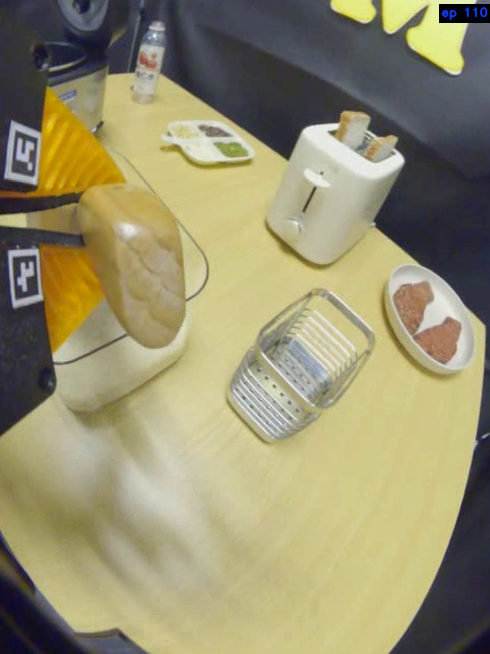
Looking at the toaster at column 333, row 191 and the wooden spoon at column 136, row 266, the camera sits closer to the wooden spoon.
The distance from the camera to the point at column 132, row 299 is 82 mm.
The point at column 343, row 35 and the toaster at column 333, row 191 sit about 477 mm from each other.
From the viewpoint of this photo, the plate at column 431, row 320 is 442 mm away.
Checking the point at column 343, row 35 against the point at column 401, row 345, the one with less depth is the point at column 401, row 345.
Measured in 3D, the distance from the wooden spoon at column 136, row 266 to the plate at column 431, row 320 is 506 mm.
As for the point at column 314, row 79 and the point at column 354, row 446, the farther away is the point at column 314, row 79.
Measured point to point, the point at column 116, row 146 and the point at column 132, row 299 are 519 mm apart.
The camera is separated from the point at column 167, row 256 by 84 mm.
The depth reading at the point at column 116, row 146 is 460 mm.
